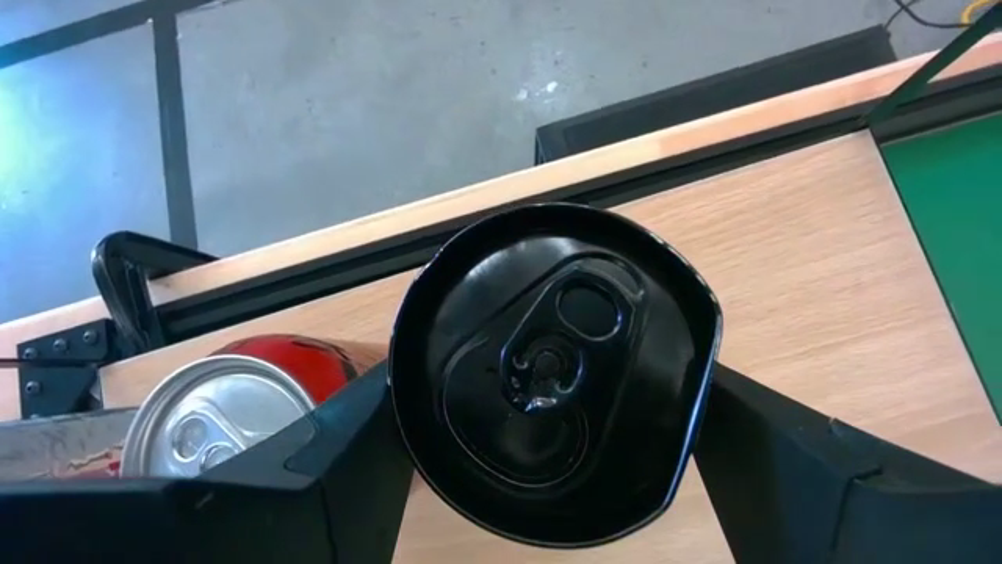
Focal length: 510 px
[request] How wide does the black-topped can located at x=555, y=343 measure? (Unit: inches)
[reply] 2.2 in
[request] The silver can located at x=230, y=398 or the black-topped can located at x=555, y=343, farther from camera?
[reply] the silver can
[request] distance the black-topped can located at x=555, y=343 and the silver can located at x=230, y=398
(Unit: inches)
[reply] 3.3 in
